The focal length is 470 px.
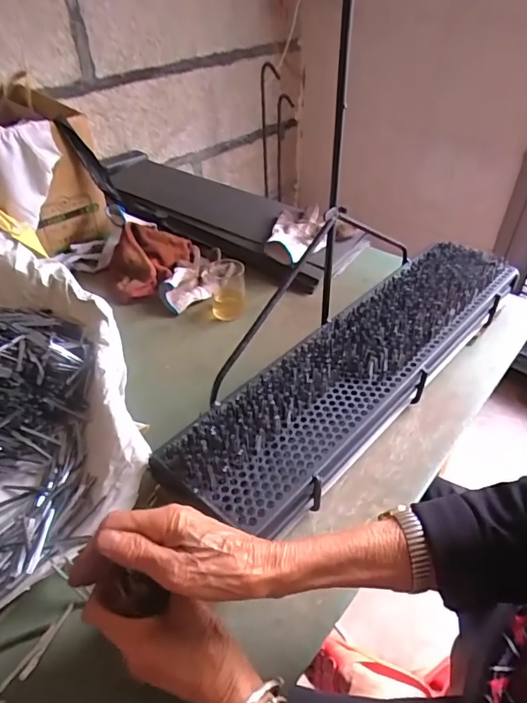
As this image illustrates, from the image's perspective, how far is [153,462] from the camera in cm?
48.6

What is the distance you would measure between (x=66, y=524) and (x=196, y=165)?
1.221 meters

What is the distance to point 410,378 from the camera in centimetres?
56.4

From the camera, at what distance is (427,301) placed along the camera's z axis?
2.097 ft

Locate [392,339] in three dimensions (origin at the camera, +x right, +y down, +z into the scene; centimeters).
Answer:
(16.0, -1.4, 58.4)

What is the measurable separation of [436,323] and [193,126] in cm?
99.2

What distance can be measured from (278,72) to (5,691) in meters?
1.467

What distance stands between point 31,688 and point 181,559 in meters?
0.196

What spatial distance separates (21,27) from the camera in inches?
37.93

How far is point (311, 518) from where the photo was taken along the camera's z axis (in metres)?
0.489

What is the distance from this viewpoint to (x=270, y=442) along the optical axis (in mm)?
491

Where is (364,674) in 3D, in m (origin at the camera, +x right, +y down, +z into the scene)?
(0.158, 0.505, 0.724)

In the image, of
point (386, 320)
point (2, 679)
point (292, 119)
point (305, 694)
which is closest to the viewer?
point (2, 679)

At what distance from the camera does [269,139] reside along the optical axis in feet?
5.100

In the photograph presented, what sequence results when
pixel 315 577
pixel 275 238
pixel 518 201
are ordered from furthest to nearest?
pixel 518 201, pixel 275 238, pixel 315 577

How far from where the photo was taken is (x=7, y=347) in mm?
628

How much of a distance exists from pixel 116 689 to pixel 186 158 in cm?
134.8

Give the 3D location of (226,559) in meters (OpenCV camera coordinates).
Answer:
(-0.026, 0.146, 0.328)

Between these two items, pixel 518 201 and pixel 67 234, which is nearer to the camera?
pixel 67 234

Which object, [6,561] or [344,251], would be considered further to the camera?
[344,251]

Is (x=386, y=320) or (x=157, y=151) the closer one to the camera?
(x=386, y=320)

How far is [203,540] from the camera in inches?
13.05

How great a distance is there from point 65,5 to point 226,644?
1222mm
